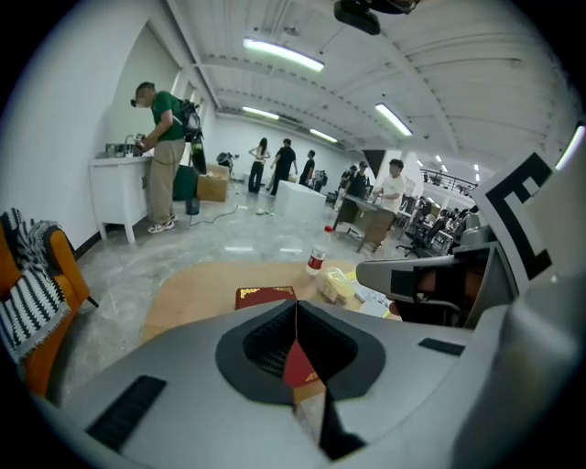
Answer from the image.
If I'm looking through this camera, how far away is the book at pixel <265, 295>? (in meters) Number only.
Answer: 0.371
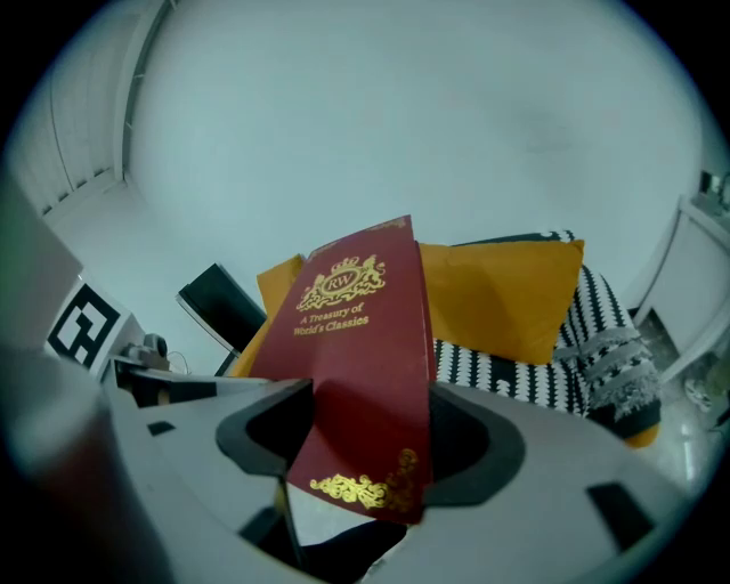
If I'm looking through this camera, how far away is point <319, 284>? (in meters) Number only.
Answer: 0.181
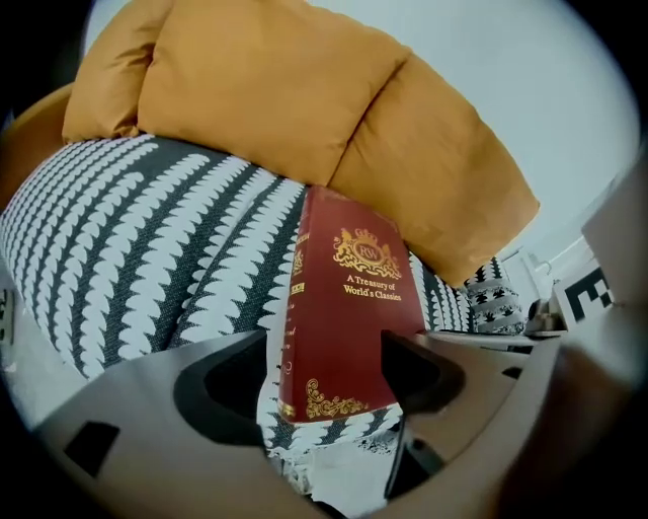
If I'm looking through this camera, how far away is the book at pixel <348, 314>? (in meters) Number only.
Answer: 0.141
